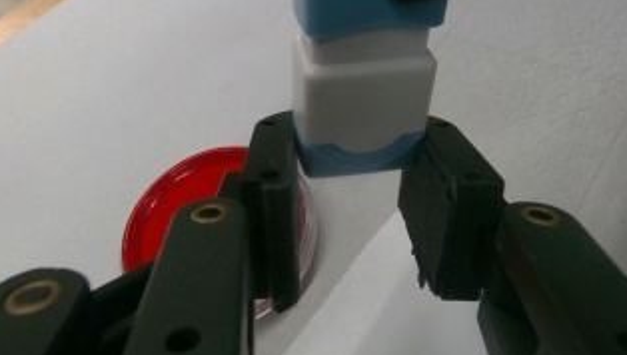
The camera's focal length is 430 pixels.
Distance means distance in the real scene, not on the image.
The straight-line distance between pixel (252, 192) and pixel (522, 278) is 5.0 cm.
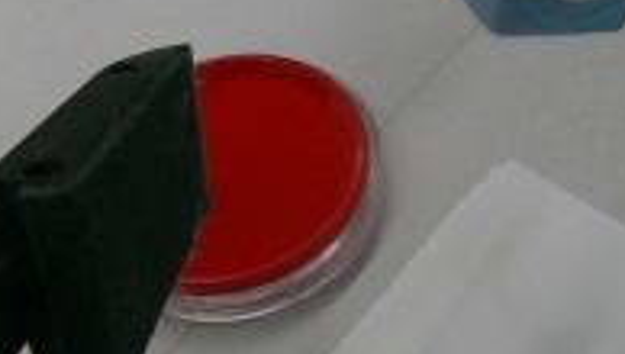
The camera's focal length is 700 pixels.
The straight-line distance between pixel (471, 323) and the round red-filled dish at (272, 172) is 6.5 cm.
